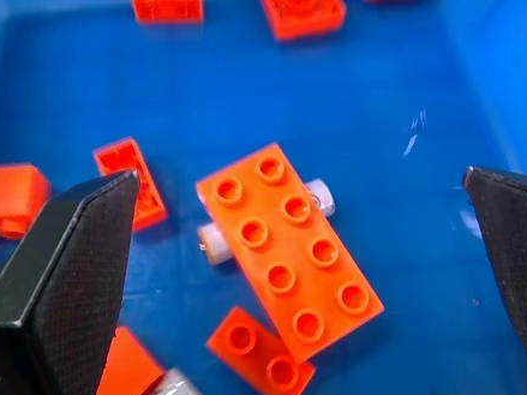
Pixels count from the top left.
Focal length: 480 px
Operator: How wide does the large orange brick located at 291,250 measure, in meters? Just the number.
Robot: 0.032
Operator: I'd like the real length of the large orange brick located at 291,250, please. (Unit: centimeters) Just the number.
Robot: 6.5
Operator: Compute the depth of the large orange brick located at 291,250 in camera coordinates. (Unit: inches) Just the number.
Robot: 5.9
